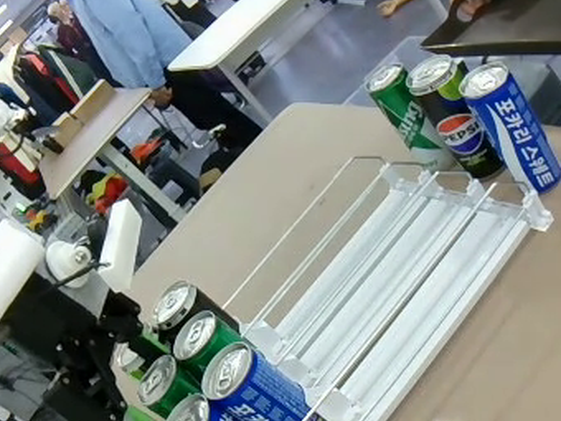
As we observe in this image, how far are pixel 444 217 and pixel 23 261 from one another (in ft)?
1.403

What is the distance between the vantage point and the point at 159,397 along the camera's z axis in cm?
49.3

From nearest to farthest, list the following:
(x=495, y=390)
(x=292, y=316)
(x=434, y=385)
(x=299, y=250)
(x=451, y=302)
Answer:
(x=495, y=390) → (x=434, y=385) → (x=451, y=302) → (x=292, y=316) → (x=299, y=250)

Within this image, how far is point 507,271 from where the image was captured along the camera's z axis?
20.59 inches

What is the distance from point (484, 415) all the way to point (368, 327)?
172 mm

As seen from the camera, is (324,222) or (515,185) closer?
(515,185)

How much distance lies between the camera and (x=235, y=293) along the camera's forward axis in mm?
808

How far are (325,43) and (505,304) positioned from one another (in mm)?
3707

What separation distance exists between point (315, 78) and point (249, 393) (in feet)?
10.980

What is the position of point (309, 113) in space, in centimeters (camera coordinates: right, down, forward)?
(5.1, -17.9, 108.7)

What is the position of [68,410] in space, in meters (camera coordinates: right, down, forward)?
(-0.169, 0.153, 0.433)

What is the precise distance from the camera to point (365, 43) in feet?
11.543

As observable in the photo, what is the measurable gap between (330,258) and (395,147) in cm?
19.2

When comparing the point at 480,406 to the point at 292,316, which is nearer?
the point at 480,406

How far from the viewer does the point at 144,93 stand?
2552 millimetres

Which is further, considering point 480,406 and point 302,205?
point 302,205

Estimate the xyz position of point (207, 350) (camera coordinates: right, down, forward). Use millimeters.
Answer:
(-64, 120, 504)

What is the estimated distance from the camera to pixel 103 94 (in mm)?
2849

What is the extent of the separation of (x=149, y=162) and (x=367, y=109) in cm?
258.8

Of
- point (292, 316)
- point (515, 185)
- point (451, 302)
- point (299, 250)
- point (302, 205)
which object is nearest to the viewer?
point (451, 302)

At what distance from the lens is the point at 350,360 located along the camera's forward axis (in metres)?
0.566

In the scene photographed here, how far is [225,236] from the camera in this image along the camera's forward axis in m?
0.953

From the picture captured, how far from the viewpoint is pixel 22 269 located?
0.392 meters
